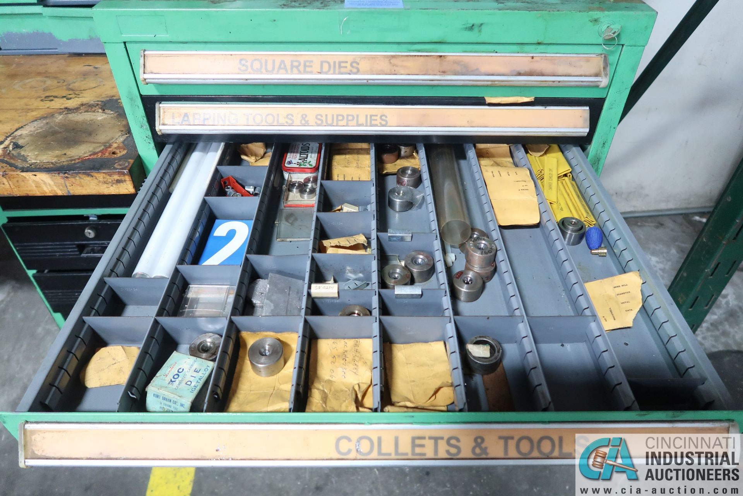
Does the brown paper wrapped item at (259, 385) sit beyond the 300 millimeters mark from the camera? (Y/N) Y.
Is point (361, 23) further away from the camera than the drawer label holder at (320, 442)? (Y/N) Y.
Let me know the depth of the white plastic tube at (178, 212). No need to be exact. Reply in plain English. The camera sees the white plastic tube at (178, 212) at a depth of 750 millimeters.
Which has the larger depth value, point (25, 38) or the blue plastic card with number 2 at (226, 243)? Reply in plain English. Between the blue plastic card with number 2 at (226, 243) and point (25, 38), the one that lies farther from the camera is point (25, 38).
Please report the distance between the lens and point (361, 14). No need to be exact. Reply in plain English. Point (361, 14) is at a depth of 680 millimeters.
